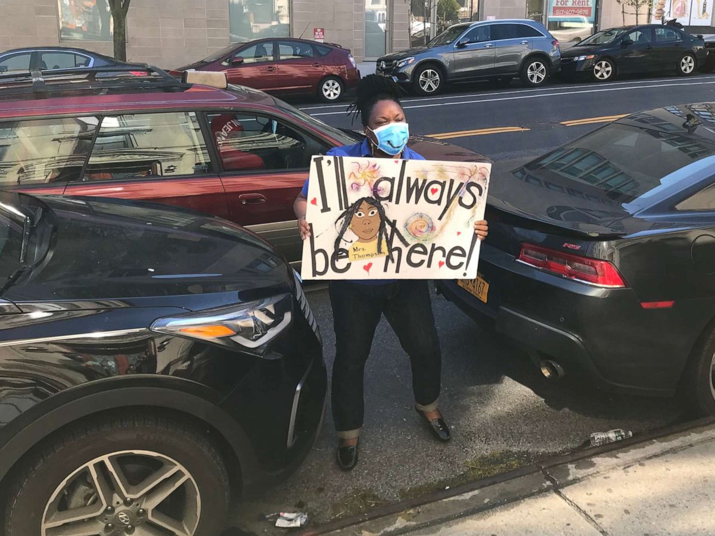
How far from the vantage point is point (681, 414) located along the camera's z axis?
3.65 m

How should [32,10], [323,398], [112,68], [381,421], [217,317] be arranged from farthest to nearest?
[32,10]
[112,68]
[381,421]
[323,398]
[217,317]

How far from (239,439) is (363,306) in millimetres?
799

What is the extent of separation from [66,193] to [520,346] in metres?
2.94

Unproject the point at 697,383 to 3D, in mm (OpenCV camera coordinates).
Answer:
(1643, 558, 3351)

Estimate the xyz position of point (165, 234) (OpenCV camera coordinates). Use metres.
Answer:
(-0.82, -0.14, 3.12)

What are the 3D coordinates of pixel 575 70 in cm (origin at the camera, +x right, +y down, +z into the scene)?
(536, -485, 1719)

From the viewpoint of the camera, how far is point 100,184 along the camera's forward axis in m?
4.61

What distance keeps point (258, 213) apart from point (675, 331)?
9.30 ft

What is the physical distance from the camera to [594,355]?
3146 mm

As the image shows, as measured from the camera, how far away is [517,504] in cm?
293

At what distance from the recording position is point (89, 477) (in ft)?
8.01

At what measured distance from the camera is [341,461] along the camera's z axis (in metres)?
3.26

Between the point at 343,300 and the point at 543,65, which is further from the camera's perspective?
the point at 543,65

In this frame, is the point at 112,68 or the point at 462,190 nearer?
the point at 462,190

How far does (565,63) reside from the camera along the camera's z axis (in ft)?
57.2

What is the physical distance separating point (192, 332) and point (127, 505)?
0.64 metres

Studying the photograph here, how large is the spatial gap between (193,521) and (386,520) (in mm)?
760

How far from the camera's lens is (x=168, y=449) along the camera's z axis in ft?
8.10

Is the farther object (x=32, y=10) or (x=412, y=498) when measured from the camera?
(x=32, y=10)

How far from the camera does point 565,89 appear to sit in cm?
1624

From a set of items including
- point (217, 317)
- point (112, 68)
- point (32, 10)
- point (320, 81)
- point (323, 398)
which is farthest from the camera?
point (32, 10)

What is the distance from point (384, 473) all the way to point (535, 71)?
15.3 meters
